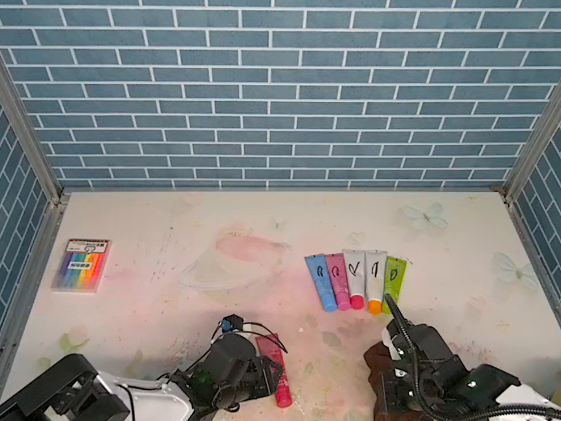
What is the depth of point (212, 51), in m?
0.974
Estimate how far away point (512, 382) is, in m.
0.600
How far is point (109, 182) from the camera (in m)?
1.257
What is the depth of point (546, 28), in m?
0.946
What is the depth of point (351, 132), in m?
1.131
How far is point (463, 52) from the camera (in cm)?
98.0
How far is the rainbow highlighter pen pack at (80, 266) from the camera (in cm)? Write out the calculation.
Opposite edges: (74, 292), (87, 239)
Real span ≈ 12.5 cm
Apparent span = √((87 − 74)² + (292 − 239)²) = 55 px
Focal length ≈ 480 px
Distance = focal length × real span ÷ apparent span = 480 × 12.5 ÷ 55 = 109.1 cm
